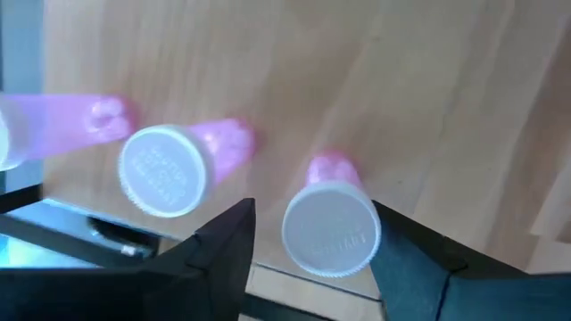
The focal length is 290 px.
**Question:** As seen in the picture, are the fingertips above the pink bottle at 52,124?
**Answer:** No.

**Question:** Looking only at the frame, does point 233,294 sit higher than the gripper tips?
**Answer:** No.

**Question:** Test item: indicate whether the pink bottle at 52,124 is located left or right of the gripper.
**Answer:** Pretty sure it's left.

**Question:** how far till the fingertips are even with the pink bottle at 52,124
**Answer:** 0.6 centimetres from the fingertips.

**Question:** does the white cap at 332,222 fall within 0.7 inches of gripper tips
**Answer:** no

